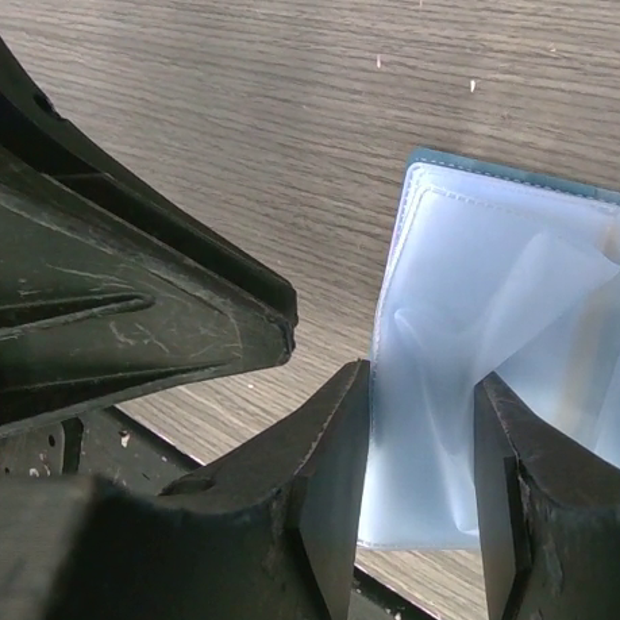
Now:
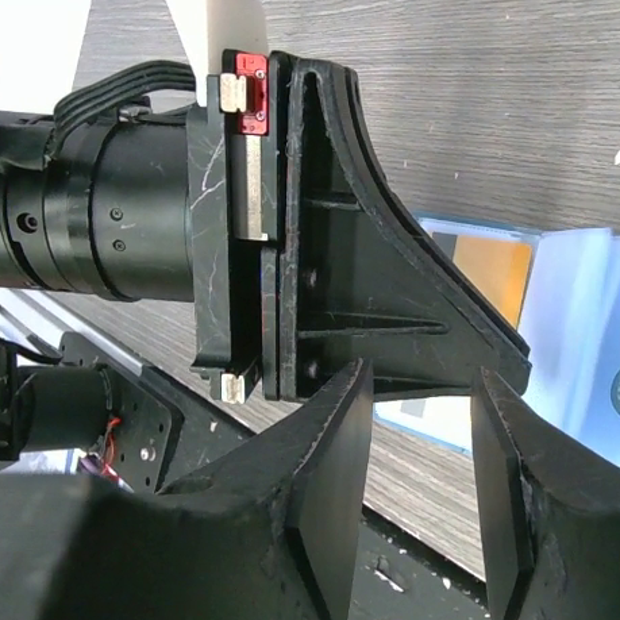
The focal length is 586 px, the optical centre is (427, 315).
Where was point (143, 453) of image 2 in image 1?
[33, 470]
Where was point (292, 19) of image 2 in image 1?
out of view
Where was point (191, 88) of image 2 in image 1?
out of view
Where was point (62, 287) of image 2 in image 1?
out of view
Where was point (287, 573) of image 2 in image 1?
on the gripper
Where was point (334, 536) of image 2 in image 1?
on the gripper
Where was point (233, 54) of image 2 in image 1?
moved
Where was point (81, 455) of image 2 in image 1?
out of view
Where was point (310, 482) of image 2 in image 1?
on the gripper
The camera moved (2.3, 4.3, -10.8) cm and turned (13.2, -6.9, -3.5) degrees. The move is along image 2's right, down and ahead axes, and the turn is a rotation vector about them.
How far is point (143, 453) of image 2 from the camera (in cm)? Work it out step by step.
Same point in image 1: (33, 470)
Lens distortion: small
With the camera's turn undone = (33, 470) rotated by (-13.2, 6.9, 3.5) degrees = (88, 585)
Shift in y = 585 - 453 = 132 px
Pixels from centre = 585 - 315 = 270 px
Depth = (focal length × move down - pixels from centre × move ahead) / shift = (586 × 4.3 - 270 × (-10.8)) / 132 = (2519.8 - (-2916)) / 132 = 5435.8 / 132 = 41.2 cm
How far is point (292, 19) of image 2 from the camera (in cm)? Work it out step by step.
Same point in image 1: out of view, so can't triangulate
Estimated depth ≈ 37.7 cm
